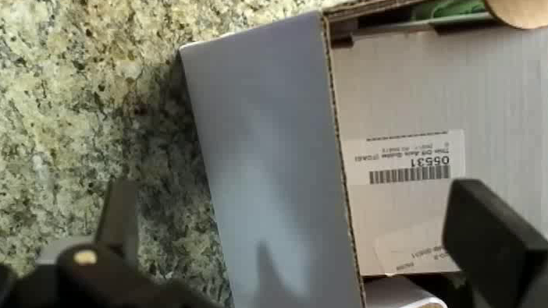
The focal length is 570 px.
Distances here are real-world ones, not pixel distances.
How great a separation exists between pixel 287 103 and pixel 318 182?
1.57 inches

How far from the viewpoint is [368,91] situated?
1.008 feet

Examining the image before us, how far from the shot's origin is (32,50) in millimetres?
413

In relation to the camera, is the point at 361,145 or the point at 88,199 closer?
the point at 361,145

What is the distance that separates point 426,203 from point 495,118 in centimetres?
5.6

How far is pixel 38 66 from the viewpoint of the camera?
0.42 m

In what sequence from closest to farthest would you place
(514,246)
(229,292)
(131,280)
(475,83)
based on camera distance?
(131,280) < (514,246) < (475,83) < (229,292)

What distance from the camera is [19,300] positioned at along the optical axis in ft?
0.34

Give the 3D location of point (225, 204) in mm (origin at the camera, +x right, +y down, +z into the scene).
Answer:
(-37, 38, 434)

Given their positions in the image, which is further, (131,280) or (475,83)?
(475,83)

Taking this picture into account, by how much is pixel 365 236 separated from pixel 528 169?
3.46 inches

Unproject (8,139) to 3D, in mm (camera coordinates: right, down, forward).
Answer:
(-201, -11, 413)

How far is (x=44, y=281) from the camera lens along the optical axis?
0.358 ft

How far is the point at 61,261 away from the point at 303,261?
19.4 cm

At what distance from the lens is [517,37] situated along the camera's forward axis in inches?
11.75

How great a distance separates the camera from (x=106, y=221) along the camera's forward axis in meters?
0.13

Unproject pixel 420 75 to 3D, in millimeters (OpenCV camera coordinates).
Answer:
(73, -40, 305)

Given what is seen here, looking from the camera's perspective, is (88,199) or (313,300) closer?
(313,300)

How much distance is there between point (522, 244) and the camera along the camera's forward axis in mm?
136

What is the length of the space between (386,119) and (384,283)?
124 millimetres

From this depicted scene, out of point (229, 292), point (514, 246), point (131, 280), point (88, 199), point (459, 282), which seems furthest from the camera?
point (229, 292)

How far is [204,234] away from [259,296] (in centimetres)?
9.8

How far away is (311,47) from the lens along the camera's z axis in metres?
0.23
